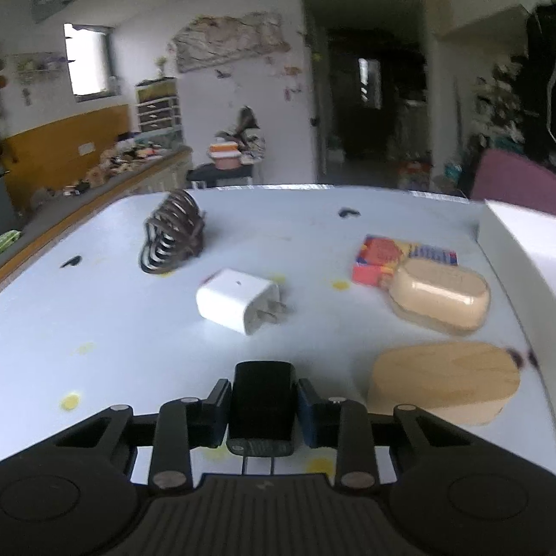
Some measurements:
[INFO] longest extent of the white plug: 5.9 cm
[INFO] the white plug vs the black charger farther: The white plug
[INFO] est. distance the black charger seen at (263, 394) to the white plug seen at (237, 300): 8.0 cm
